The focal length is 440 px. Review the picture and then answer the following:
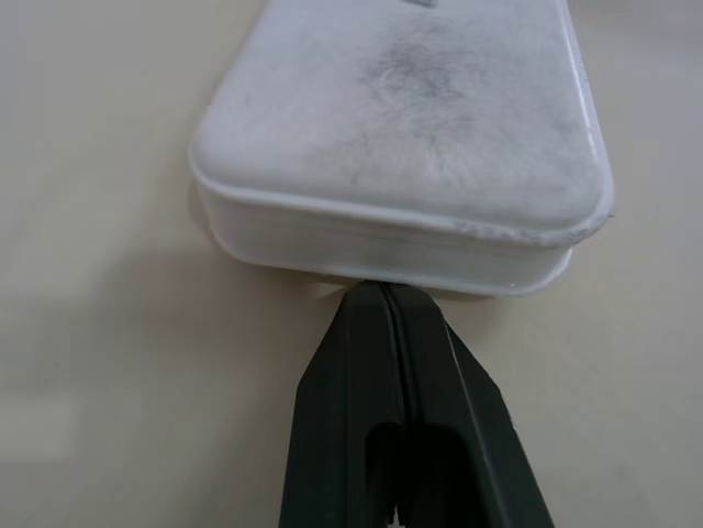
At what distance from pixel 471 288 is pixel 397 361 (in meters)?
0.033

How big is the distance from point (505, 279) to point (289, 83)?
0.060m

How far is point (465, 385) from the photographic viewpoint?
0.063m

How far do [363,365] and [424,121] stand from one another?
1.90 inches

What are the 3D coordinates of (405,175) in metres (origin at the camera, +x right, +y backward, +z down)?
(0.009, -0.075, -0.016)

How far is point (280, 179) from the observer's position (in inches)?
2.99

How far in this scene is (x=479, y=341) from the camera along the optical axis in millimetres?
100

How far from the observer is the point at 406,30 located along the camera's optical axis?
0.101 meters

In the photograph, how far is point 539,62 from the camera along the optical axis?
0.314ft

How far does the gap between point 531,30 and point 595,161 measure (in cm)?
4.3

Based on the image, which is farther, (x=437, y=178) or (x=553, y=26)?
(x=553, y=26)

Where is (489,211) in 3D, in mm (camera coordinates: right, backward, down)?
(23, -74, -9)

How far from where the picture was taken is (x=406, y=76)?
91 millimetres

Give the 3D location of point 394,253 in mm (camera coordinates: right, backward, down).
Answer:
(8, -83, -2)

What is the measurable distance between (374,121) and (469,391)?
52 mm

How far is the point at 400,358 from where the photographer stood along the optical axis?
0.215 feet

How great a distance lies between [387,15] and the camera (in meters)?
0.104

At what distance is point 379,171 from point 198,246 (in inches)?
2.05

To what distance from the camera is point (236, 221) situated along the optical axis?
0.083m
